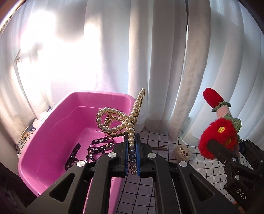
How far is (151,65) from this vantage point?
27.1cm

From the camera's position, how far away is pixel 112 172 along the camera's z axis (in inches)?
2.60

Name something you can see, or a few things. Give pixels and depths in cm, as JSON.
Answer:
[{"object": "printed lanyard", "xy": [99, 146], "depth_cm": 36.3}, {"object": "headband", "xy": [217, 130], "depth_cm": 10.0}, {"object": "white grid-patterned cloth", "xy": [143, 190], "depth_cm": 25.3}, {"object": "pink plastic bin", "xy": [54, 131], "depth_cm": 24.7}, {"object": "round beige face toy", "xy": [182, 152], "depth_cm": 32.5}, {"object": "brown hair clip", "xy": [159, 148], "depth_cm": 38.1}]

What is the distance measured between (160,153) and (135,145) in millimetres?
317

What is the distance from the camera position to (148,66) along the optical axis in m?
0.274

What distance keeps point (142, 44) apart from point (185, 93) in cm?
19.5

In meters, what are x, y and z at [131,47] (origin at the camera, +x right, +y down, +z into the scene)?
(-0.001, -0.162, 0.223)

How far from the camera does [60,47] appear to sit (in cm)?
25.7

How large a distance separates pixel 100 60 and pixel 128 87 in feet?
0.419

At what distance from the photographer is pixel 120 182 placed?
131 mm

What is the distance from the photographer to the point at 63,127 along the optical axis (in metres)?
0.290

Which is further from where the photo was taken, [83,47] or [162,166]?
[83,47]

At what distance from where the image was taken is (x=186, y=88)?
27.5cm

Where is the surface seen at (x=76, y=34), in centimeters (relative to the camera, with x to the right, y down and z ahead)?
(-21.9, -29.4, 26.6)

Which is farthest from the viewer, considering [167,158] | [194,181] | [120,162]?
[167,158]

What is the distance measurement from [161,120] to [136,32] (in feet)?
1.098

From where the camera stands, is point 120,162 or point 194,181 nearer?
point 194,181

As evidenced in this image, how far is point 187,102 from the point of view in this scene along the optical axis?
29.7 centimetres
